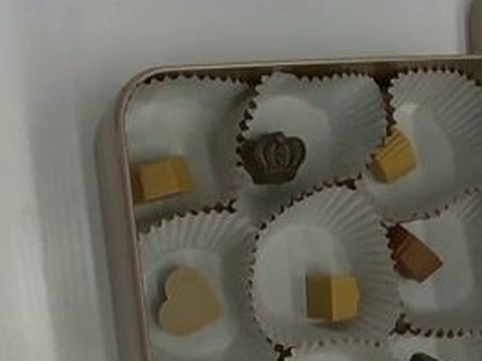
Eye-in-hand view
<question>Which way would a fan aimed from the tan heart at (192,308) at the tan cube at (332,295) push the air, right or left as seen by the camera?</question>
<answer>right</answer>
<question>Would pulling the tan heart at (192,308) toward the tan cube at (332,295) mean dragging it to the right in the image?</question>
<answer>yes</answer>
